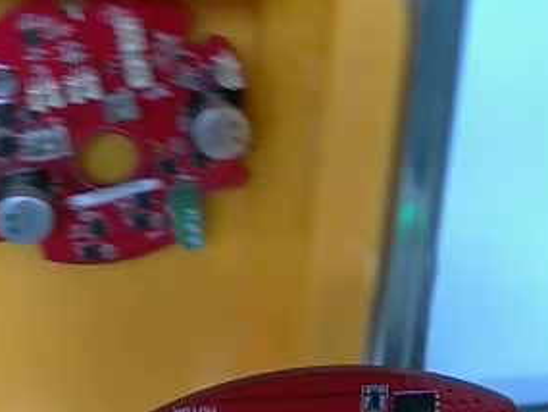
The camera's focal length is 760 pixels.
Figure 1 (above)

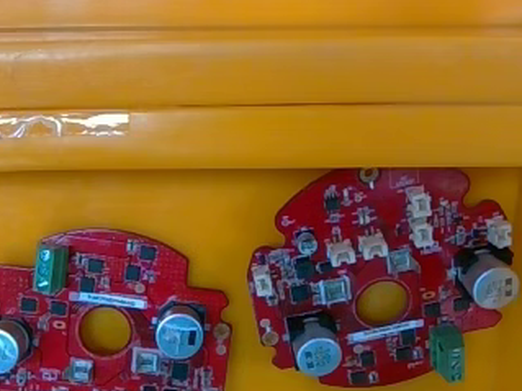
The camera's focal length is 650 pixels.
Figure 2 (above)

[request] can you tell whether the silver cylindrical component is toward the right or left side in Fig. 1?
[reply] left
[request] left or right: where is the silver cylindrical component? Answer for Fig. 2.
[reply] left
